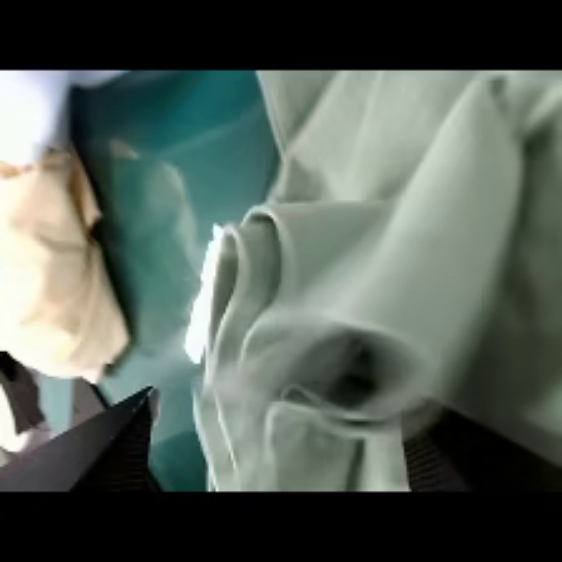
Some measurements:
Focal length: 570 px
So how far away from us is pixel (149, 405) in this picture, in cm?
15.8 cm
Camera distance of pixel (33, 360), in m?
0.416 m
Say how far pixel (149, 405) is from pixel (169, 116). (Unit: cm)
19.4 cm
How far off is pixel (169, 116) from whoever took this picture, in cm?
30.2 cm
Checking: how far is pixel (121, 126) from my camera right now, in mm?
344 mm
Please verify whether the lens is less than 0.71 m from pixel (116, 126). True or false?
true
